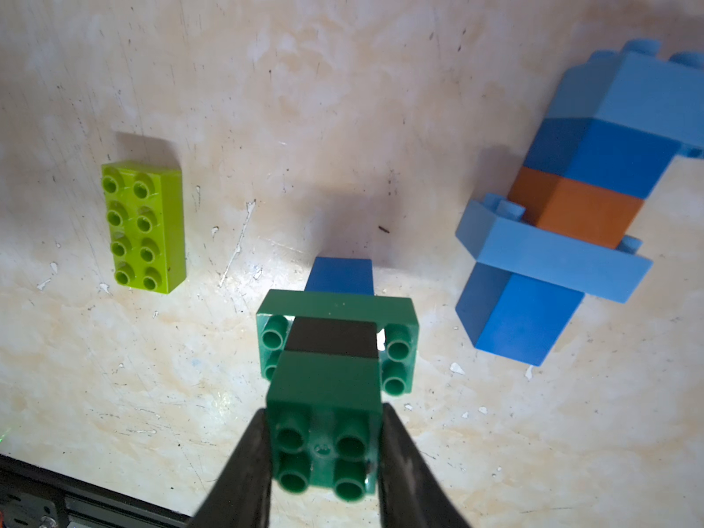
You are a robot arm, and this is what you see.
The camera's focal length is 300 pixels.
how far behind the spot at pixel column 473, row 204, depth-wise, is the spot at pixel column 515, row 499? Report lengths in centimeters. roughly 8.5 cm
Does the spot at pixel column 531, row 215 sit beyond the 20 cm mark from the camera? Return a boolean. false
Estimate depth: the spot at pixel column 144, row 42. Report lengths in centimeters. roughly 12.9 cm
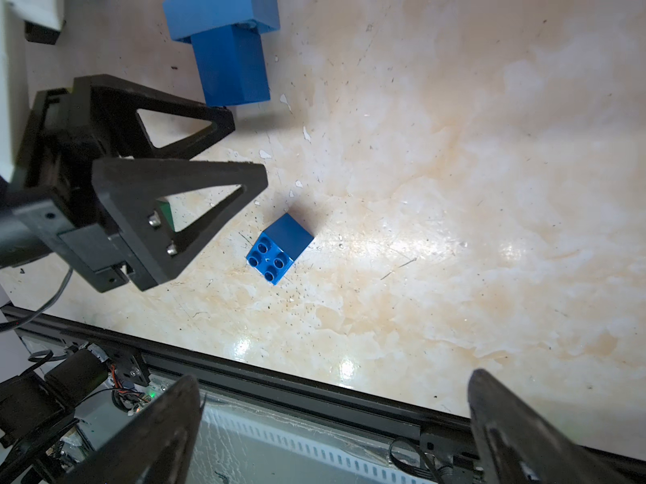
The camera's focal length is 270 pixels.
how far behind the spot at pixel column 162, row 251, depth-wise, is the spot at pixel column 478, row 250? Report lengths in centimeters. roughly 4.2 cm
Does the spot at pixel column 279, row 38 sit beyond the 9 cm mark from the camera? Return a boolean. true
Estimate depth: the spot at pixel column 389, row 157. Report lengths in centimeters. roughly 18.4 cm
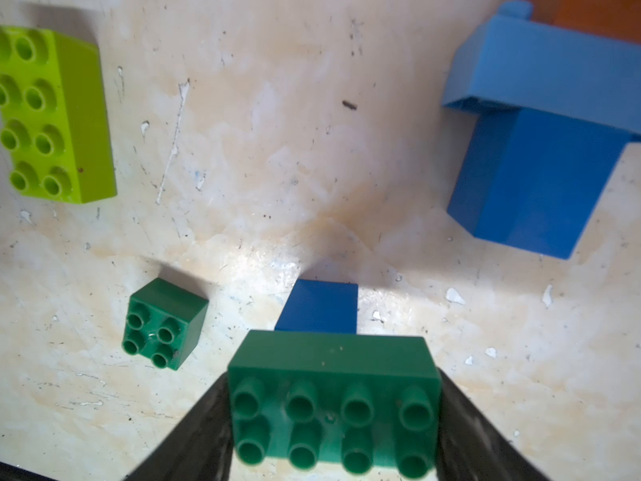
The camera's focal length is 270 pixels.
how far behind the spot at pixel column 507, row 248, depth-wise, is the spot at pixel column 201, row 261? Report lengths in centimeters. roughly 2.7 cm
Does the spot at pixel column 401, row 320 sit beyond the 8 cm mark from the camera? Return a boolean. true
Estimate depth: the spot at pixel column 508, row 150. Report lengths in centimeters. roughly 8.0 cm
